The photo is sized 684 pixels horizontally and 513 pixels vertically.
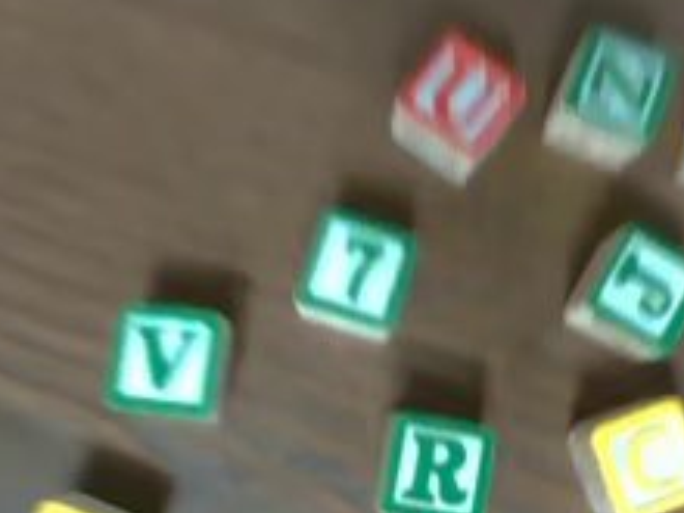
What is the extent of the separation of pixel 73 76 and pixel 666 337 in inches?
8.07

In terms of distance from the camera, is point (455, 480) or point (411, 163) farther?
point (411, 163)

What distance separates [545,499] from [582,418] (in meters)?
0.029

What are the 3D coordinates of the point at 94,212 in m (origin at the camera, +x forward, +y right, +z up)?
(0.328, -0.078, 0.014)

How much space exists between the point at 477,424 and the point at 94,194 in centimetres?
14.2

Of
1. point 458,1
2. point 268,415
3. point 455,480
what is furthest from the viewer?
point 458,1

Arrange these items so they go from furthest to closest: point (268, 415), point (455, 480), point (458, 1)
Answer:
point (458, 1) > point (268, 415) > point (455, 480)

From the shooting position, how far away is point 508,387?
1.057 feet

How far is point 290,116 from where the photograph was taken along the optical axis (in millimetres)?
335

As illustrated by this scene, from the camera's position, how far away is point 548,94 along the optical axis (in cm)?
33.7

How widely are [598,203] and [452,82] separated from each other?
0.068 metres

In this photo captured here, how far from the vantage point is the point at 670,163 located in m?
0.335

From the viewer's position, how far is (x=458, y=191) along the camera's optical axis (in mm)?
332

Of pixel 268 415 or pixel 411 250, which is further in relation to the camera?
pixel 268 415

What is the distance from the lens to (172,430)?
0.318 metres

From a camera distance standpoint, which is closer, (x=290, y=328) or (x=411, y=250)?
(x=411, y=250)

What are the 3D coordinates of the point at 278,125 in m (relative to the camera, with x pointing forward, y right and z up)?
(0.334, -0.020, 0.042)

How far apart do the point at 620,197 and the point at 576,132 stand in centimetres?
3.2

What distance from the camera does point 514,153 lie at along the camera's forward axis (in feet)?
1.096

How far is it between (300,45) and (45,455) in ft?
0.504

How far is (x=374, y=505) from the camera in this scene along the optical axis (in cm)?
31.6

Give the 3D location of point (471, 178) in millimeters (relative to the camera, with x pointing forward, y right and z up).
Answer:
(332, 43, 26)

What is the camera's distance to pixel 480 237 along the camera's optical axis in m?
0.329
